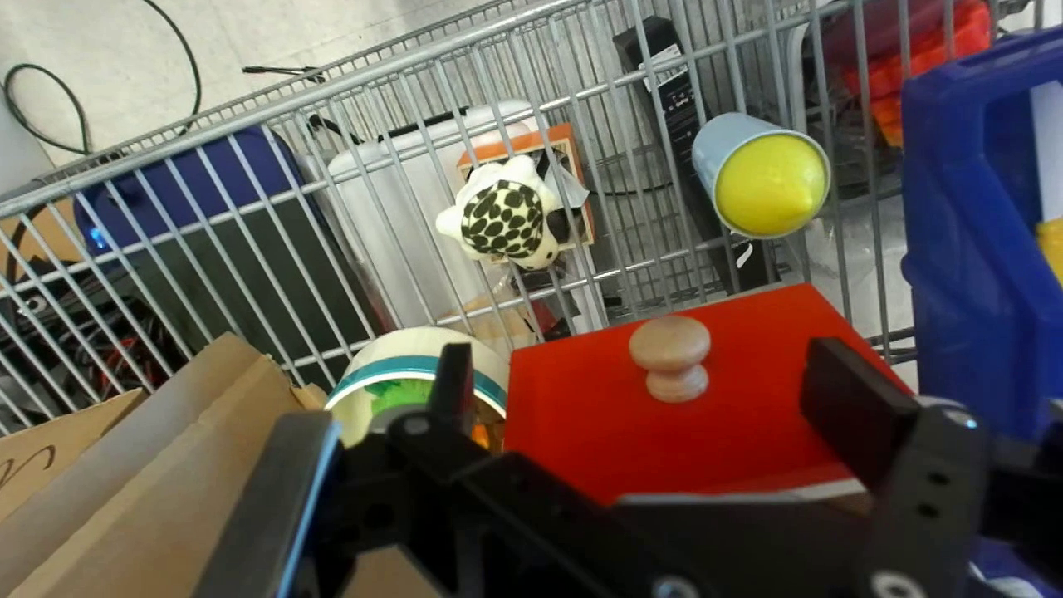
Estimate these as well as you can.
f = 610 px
Prompt: Hey, quick one: is the yellow-topped cup at (761, 164) or the round wooden knob at (669, 343) the smaller object in real life?
Response: the round wooden knob

Prompt: Down or up in the picture: which way must the round wooden knob at (669, 343) go to end up at the yellow-topped cup at (761, 164)?
Response: up

